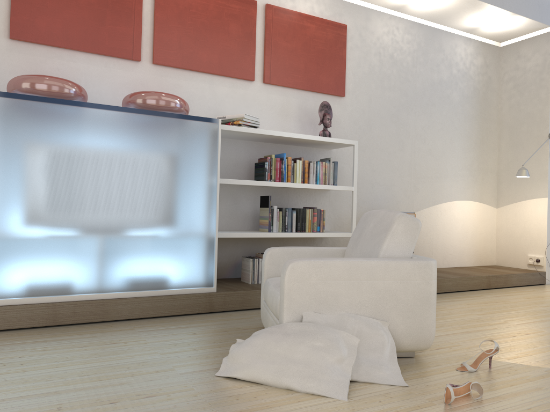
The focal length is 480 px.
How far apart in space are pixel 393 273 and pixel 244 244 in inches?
89.8

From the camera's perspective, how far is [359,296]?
259cm

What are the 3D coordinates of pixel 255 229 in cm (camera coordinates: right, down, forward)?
(-19, 24, 476)

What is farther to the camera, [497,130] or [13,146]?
[497,130]

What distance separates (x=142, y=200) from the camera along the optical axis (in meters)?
3.54

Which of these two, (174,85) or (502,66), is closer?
(174,85)

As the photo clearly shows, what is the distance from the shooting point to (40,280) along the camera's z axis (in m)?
3.21

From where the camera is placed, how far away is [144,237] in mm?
3545

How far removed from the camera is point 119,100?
411 cm

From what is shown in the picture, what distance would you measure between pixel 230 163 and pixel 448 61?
3355 mm

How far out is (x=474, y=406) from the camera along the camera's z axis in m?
2.09

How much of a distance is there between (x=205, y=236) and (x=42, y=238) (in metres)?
1.17

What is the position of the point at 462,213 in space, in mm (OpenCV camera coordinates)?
(2446, 95, 6224)

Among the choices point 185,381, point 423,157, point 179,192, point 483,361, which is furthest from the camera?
point 423,157

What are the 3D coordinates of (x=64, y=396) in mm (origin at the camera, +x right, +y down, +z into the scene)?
(-912, 828, 2066)

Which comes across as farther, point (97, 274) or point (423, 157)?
point (423, 157)

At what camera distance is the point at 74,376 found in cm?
231

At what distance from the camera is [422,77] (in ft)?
19.2

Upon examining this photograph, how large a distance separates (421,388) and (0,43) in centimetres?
380

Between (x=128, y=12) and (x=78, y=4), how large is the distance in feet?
1.32

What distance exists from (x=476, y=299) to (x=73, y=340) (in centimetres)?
376

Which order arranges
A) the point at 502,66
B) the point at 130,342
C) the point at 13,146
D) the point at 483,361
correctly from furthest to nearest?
the point at 502,66 → the point at 13,146 → the point at 130,342 → the point at 483,361

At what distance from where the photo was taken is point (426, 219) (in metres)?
5.91
